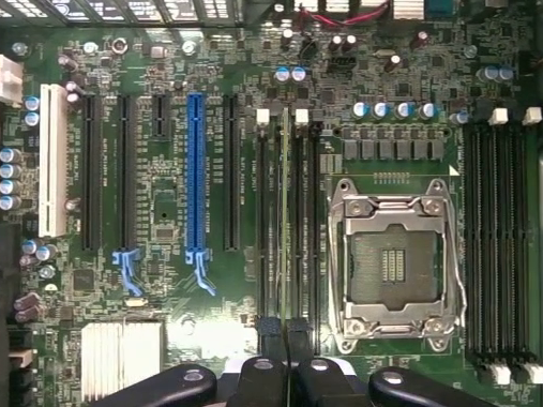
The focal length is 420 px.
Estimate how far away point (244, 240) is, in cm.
25.1
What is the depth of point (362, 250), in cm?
25.0
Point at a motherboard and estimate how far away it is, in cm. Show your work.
Pixel: (213, 182)
Opposite edges: (4, 215), (536, 209)
Size in pixels = √((536 − 4)² + (215 − 209)²) = 532 px
Physical size ≈ 32.0 cm
Distance from the camera = focal length × physical size / size in pixels = 420 × 32.0 / 532 = 25.3 cm
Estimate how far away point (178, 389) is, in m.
0.09
